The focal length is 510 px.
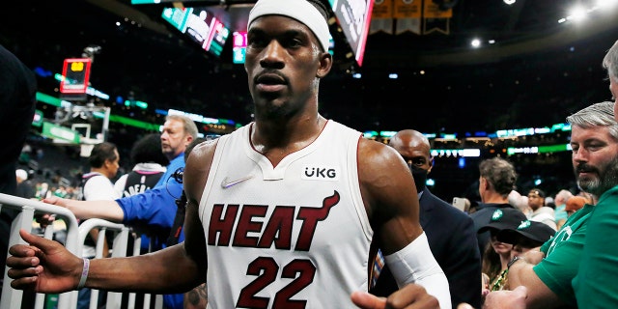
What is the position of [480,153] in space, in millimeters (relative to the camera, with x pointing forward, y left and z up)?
(29438, -9852, 83)

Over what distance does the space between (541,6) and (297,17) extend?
20541 mm

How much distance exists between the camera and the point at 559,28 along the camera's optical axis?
22.7 metres

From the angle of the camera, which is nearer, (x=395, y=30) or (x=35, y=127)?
(x=395, y=30)

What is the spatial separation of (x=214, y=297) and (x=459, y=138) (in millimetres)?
29572

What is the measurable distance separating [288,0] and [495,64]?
27675 millimetres

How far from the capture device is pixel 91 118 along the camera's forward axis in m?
15.4

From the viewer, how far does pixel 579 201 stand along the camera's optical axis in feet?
19.0

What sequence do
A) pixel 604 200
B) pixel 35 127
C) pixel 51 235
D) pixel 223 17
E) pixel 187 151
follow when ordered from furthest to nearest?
pixel 35 127 > pixel 223 17 > pixel 187 151 > pixel 51 235 > pixel 604 200

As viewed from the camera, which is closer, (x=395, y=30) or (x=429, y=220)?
(x=429, y=220)

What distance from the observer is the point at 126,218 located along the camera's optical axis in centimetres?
329

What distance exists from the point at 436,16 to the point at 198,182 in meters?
12.3

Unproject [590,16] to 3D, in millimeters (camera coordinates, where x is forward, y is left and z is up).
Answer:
(20172, -11087, 5420)

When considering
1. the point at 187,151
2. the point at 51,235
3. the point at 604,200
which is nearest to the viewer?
the point at 604,200

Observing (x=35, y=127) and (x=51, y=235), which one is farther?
(x=35, y=127)

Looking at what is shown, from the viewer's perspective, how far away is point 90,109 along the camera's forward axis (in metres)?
13.4

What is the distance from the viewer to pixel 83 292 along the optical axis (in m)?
4.13

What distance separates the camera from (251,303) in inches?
68.4

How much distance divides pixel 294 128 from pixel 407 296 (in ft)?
2.76

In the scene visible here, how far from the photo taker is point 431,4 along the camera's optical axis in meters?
13.2

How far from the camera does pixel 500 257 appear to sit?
13.1ft

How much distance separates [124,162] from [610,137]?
2892cm

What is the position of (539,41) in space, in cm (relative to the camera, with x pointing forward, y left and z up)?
(2452, -1102, 543)
